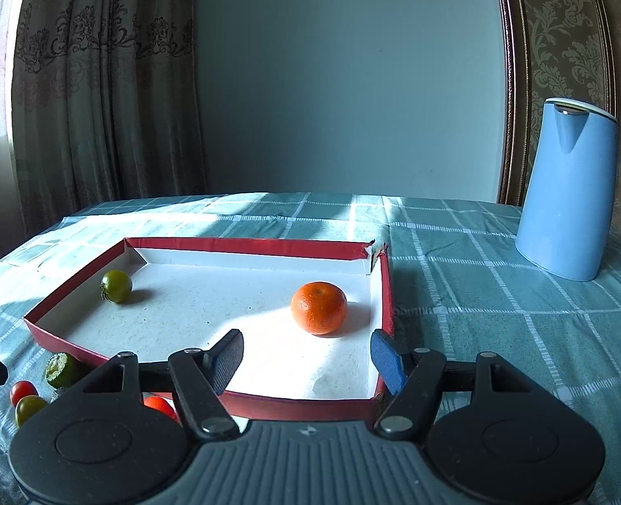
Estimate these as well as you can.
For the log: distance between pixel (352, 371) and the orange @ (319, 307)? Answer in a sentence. It comes to 0.053 m.
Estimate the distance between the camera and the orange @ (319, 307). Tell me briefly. About 0.225 m from the camera.
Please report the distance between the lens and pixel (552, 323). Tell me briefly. Close to 0.220 m.
